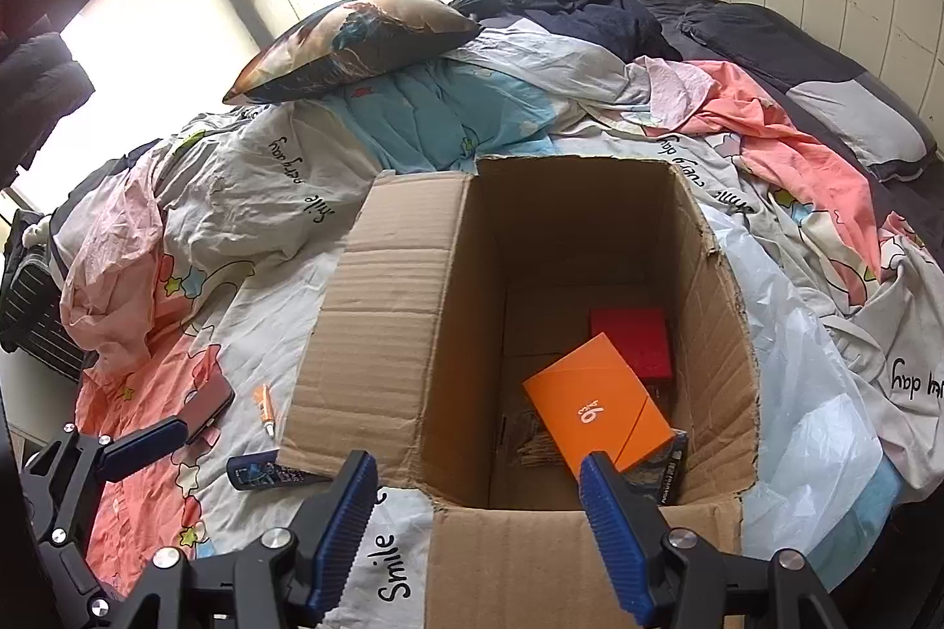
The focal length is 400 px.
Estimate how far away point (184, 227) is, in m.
0.494
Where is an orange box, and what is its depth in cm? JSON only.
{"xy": [594, 405], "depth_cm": 28.5}
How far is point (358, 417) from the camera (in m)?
0.205
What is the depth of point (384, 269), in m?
0.250
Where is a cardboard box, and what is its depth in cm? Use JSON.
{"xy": [464, 282], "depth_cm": 26.3}
